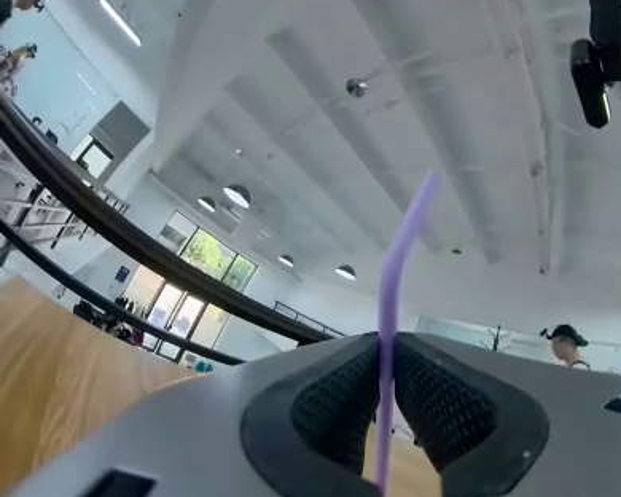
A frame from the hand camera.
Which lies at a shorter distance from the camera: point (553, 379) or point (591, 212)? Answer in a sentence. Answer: Comparing how far point (553, 379) and point (591, 212) are from the camera, the nearer is point (553, 379).
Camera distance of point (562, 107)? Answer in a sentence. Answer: In camera coordinates, point (562, 107) has a depth of 1.22 metres.
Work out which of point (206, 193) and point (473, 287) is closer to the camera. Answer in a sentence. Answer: Weighing point (206, 193) against point (473, 287) for camera distance, the nearer is point (473, 287).
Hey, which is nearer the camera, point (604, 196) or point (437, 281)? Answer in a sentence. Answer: From the camera's viewpoint, the closer of point (604, 196) and point (437, 281) is point (604, 196).
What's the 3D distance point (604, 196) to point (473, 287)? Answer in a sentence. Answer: The 3D distance between point (604, 196) and point (473, 287) comes to 3.41 metres.
